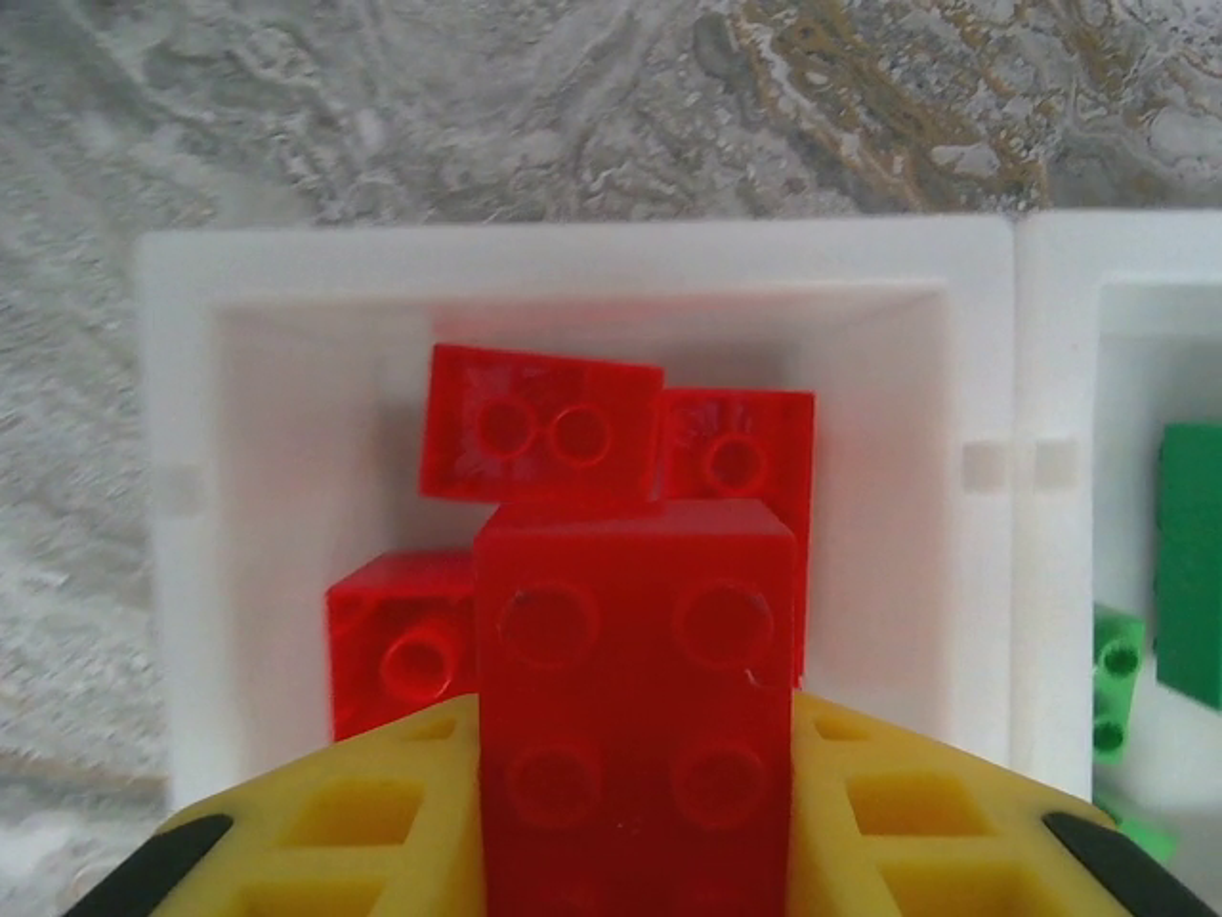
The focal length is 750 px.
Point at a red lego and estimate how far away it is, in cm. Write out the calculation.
Pixel: (634, 629)
Opposite edges: (482, 708), (789, 708)
Apparent size = 789 - 482 = 307 px
True size: about 2.9 cm
Depth = focal length * true size / apparent size = 750 * 2.9 / 307 = 7.1 cm
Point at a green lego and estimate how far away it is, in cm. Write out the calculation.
Pixel: (1117, 631)
Opposite edges: (1117, 761), (1119, 614)
Apparent size = sqrt((1119 - 1117)^2 + (761 - 614)^2) = 147 px
True size: about 3.0 cm
Depth = focal length * true size / apparent size = 750 * 3.0 / 147 = 15.3 cm
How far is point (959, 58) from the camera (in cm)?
17.8
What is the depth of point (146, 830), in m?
0.183
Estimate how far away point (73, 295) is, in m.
0.175
